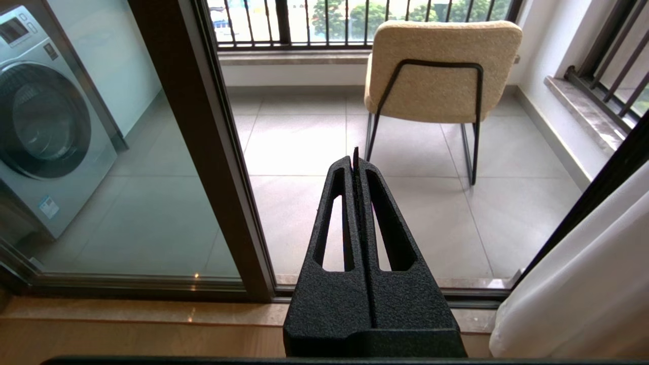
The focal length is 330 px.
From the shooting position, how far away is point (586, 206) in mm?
838

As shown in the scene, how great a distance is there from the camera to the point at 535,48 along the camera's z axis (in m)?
2.046

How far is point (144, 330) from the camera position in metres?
1.206

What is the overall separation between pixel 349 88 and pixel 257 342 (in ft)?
5.852

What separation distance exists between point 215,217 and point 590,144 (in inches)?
69.47

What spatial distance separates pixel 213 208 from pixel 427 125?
1590 millimetres

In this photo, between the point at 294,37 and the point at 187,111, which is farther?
the point at 294,37

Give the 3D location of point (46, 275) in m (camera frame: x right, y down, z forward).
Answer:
(-1.071, 0.334, 1.264)

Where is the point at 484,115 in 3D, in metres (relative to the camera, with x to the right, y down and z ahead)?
(0.712, -0.325, 1.430)

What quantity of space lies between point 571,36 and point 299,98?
1.609 metres

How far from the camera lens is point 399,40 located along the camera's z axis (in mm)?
1225

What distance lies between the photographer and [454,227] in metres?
1.515

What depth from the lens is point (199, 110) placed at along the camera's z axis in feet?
2.074

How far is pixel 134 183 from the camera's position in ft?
2.726

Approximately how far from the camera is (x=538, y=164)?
5.898ft

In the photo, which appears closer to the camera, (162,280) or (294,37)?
(162,280)

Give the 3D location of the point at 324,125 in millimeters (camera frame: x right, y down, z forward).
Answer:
(11, -402, 2077)

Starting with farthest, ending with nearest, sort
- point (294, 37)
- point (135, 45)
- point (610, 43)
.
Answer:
1. point (294, 37)
2. point (610, 43)
3. point (135, 45)

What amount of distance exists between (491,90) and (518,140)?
79.8 cm

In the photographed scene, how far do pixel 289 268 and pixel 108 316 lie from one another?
0.703 meters

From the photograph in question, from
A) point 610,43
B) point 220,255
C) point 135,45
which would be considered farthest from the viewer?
point 610,43

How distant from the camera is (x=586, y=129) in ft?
5.136
